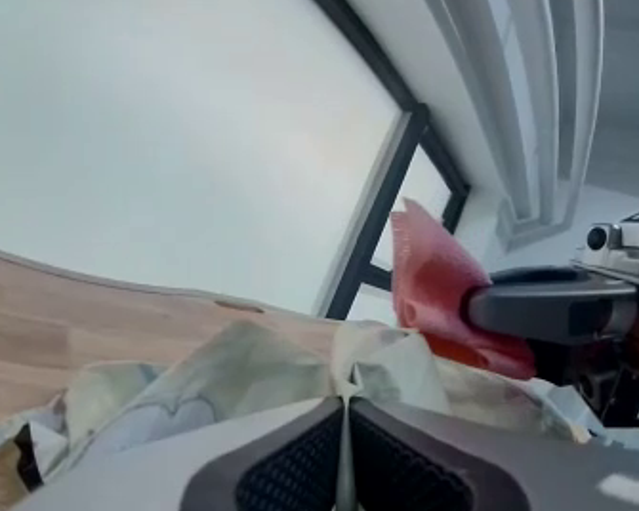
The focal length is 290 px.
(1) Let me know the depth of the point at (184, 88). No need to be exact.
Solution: 28 in.
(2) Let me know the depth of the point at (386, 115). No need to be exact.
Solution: 49 in.
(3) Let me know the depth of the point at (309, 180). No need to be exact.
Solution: 43 in.
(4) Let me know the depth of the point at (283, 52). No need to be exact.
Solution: 33 in.
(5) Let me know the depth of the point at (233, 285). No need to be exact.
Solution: 41 in.
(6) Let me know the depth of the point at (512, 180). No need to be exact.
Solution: 73 in.
